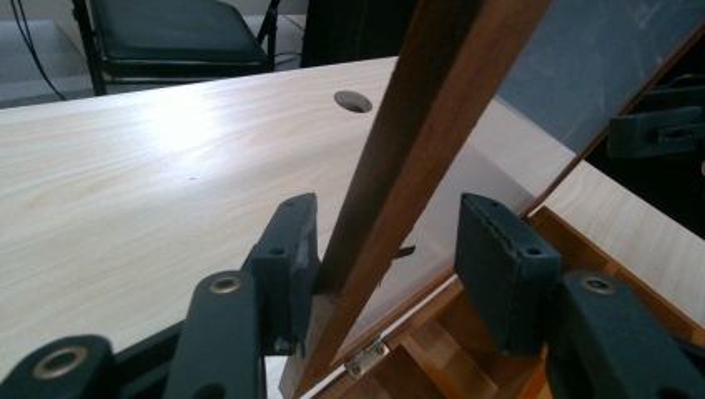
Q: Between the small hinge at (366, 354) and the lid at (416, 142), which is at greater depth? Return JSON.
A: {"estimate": "small hinge"}
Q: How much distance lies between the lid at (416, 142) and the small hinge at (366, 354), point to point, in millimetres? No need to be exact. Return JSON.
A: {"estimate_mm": 147}
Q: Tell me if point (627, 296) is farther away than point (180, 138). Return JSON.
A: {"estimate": false}
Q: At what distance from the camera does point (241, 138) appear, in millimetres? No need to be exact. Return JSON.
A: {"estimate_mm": 341}
